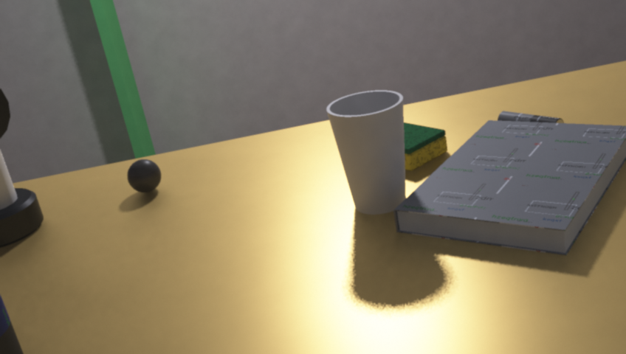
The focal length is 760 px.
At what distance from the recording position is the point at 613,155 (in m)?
0.691

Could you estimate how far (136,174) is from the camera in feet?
2.793

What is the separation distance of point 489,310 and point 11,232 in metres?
0.512

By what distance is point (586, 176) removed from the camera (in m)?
0.661

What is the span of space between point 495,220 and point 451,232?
4.4cm

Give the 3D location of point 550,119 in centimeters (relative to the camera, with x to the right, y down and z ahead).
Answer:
(25.0, -6.0, 80.3)

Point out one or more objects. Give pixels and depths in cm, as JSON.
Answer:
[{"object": "cup", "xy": [371, 147], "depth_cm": 68.3}, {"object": "book", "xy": [518, 186], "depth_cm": 66.7}, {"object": "ball", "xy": [144, 175], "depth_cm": 85.1}]

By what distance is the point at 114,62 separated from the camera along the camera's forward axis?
108.03 inches

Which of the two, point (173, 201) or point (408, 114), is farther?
point (408, 114)

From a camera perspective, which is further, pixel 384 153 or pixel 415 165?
pixel 415 165

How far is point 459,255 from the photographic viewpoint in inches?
24.47

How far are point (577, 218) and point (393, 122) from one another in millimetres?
176

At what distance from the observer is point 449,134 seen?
2.860 ft

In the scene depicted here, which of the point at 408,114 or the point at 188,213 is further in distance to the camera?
the point at 408,114

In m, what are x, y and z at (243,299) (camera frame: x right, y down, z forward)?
(-0.057, 0.100, 0.618)

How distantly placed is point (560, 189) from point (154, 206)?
42.6 centimetres

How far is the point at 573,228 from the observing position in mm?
609

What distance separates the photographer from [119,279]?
688 millimetres
